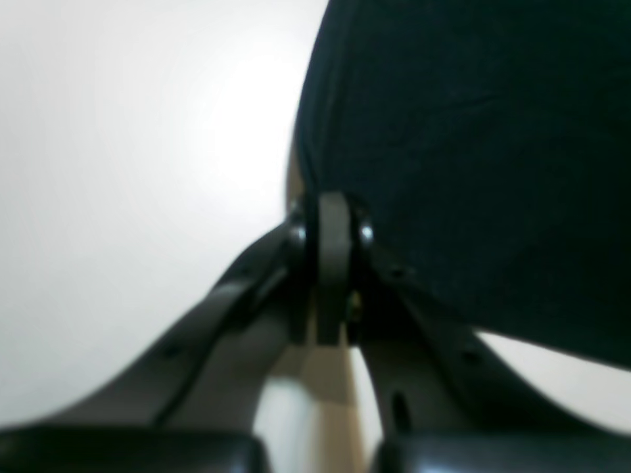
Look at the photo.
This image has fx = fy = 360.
The z-distance from the camera to the point at (188, 243) is 129 mm.
The 3D distance between the point at (52, 290) and the point at (210, 89) comes to 92 mm.
The range from the camera to the point at (92, 305) is 120 mm.
The point at (52, 290) sits 119 mm from the camera.
Relative to the camera, the point at (110, 80) sits at a depth of 137 mm.
The distance of the point at (110, 80) from the point at (188, 243) is about 70 mm.
